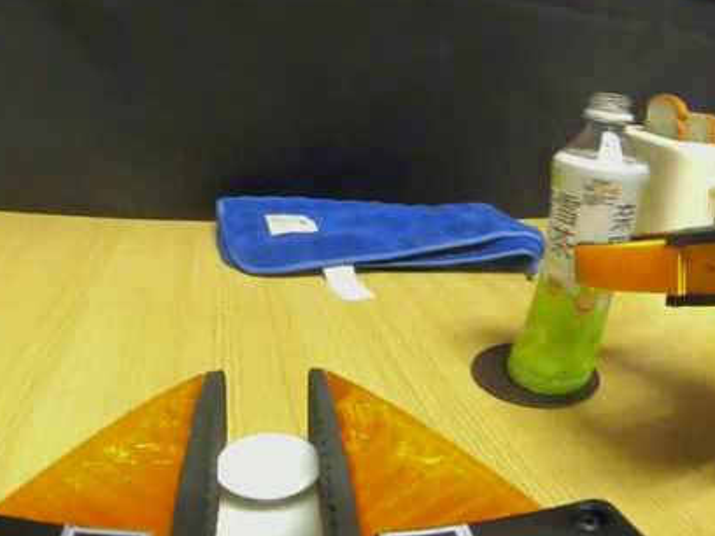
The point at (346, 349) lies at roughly 17.5 inches from the camera.
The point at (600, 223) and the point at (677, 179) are 12.2 inches apart.
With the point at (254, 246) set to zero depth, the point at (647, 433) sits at -10.2 inches.
